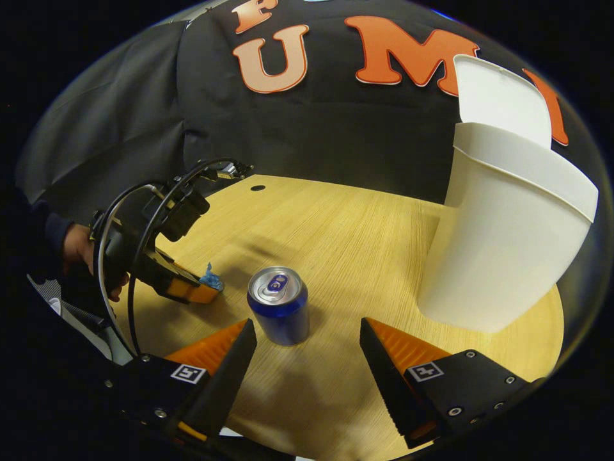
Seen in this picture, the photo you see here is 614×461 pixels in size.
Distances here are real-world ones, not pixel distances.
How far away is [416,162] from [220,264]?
1.718ft

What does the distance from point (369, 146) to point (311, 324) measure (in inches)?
19.13

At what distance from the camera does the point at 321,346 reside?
21.3 centimetres

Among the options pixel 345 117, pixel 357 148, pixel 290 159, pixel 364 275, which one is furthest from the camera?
pixel 290 159

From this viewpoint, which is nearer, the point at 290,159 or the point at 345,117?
the point at 345,117

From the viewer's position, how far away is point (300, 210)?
50.2cm

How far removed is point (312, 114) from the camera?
19.11 inches

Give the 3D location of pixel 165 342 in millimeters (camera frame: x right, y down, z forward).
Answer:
(-203, 180, 202)

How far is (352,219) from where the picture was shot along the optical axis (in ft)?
1.492

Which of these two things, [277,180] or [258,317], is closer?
[258,317]

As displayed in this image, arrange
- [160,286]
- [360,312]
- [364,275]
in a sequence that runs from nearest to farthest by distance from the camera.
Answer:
[160,286] → [360,312] → [364,275]

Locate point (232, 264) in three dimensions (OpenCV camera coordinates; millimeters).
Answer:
(-134, 68, 349)

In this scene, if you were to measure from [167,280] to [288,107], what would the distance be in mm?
567

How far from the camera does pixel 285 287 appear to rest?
177 mm

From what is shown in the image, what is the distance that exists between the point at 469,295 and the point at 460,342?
3.95 inches

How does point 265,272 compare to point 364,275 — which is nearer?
point 265,272

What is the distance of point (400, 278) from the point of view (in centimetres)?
30.0

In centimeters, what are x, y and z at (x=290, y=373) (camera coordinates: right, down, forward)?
(-1.8, 18.4, 18.1)

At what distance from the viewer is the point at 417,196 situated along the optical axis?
52.6 cm

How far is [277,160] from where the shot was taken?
2.204ft

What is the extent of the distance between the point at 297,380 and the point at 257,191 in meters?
0.578

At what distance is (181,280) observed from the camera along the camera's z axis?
0.203 meters

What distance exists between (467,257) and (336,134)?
48.7cm
